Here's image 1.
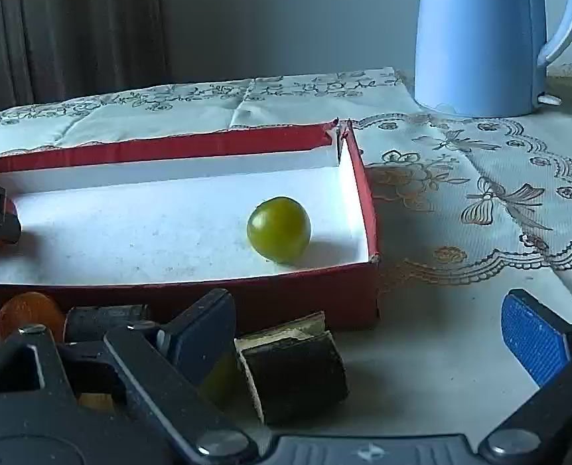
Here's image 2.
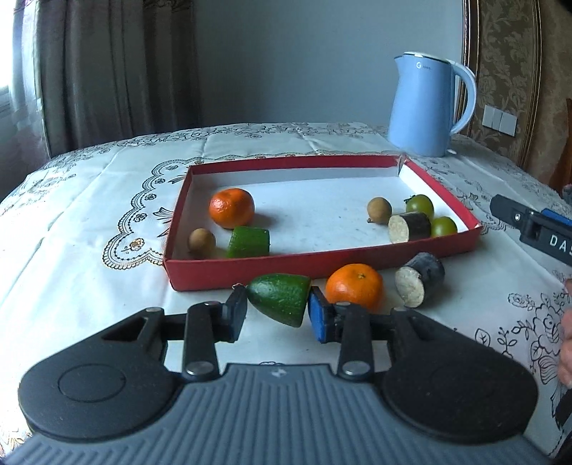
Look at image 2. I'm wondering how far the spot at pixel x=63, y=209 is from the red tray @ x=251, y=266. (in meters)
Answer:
0.326 m
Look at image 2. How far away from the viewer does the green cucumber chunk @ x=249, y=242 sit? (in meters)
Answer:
0.206 m
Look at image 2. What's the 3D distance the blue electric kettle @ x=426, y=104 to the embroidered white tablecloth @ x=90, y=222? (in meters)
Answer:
0.627 m
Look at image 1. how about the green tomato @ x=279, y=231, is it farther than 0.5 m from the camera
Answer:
nope
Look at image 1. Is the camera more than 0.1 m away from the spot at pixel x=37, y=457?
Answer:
nope
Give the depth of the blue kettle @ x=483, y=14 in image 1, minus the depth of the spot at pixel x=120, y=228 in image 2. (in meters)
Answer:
0.159 m
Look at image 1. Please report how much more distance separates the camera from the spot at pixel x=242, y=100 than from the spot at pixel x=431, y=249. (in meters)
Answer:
0.323 m
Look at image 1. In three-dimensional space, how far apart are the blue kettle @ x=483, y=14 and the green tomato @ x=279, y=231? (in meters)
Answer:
0.335 m
